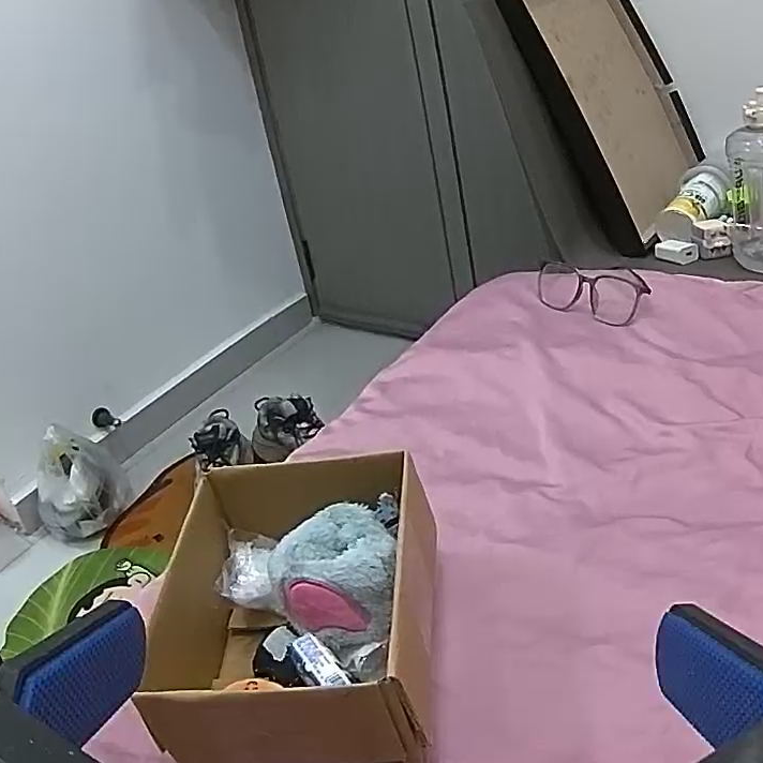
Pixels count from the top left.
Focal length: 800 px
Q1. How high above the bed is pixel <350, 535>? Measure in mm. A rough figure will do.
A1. 86 mm

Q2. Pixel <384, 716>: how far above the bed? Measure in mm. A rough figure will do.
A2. 66 mm

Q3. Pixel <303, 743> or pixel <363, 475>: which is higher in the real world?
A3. Pixel <363, 475>

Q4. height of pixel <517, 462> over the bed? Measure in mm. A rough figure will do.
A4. 0 mm

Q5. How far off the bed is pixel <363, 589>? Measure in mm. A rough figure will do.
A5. 76 mm

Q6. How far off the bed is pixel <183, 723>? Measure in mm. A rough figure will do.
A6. 70 mm

